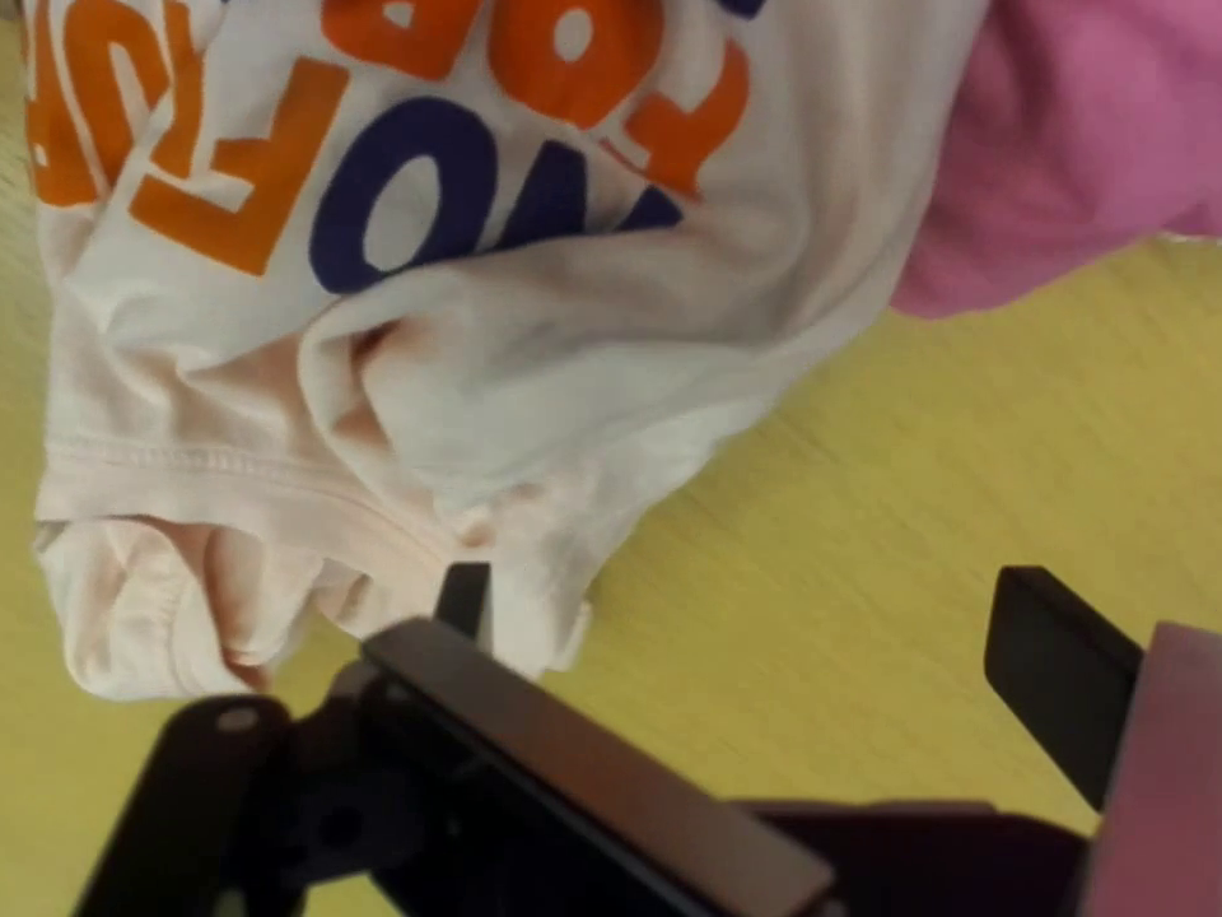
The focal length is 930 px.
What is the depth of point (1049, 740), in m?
0.144
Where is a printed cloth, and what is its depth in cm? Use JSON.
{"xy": [516, 333], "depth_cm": 16.7}
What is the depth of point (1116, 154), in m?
0.146
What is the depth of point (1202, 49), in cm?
13.7
